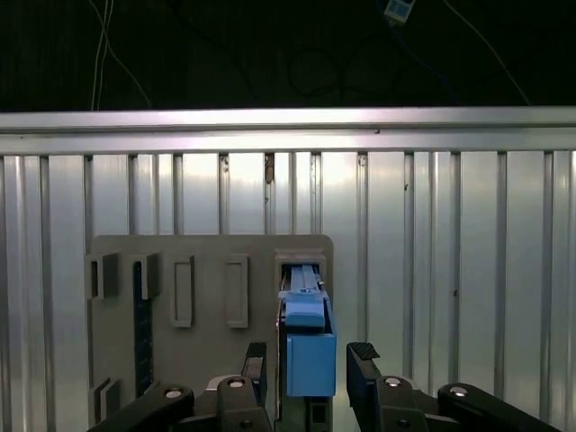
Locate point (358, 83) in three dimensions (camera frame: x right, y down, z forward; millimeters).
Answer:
(230, -433, 1126)

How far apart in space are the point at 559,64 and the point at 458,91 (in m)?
0.329

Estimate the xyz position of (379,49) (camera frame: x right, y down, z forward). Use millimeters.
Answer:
(295, -540, 1121)

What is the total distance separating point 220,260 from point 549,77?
129.8cm

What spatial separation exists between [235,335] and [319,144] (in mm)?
178

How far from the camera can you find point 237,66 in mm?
1140

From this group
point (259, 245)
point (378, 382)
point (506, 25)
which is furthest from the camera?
point (506, 25)

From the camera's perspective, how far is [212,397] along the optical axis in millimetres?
111

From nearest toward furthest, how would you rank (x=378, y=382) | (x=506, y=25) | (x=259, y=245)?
(x=378, y=382) → (x=259, y=245) → (x=506, y=25)

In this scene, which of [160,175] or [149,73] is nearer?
[160,175]

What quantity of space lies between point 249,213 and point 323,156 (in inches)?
3.19

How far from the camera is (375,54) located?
1.122 m

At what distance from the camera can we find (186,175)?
0.311 m

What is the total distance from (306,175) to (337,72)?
93.5cm

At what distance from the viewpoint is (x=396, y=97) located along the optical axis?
1.124 metres

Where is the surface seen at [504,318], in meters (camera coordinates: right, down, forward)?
(0.192, 0.086, 0.310)

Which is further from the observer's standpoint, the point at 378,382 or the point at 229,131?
the point at 229,131

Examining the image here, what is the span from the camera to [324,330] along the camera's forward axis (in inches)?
6.28

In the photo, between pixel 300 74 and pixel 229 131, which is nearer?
pixel 229 131

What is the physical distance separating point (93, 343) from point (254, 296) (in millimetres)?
149

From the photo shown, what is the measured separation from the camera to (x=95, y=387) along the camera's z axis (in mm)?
292

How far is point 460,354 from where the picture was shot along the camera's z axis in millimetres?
311

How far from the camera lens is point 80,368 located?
318 mm
